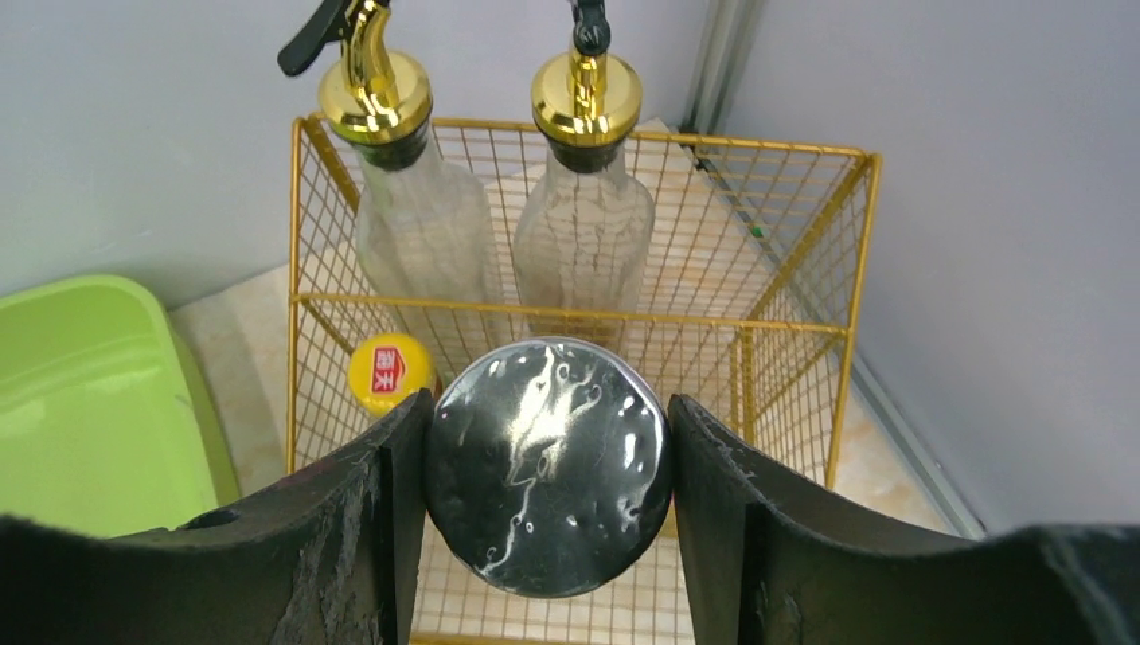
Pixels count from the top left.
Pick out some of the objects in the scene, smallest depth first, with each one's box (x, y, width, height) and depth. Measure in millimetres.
yellow capped bottle: [347, 333, 95, 84]; 223 mm
yellow capped bottle: [512, 0, 143, 351]; 234 mm
yellow capped bottle: [278, 0, 229, 380]; 235 mm
green plastic tray: [0, 275, 238, 263]; 443 mm

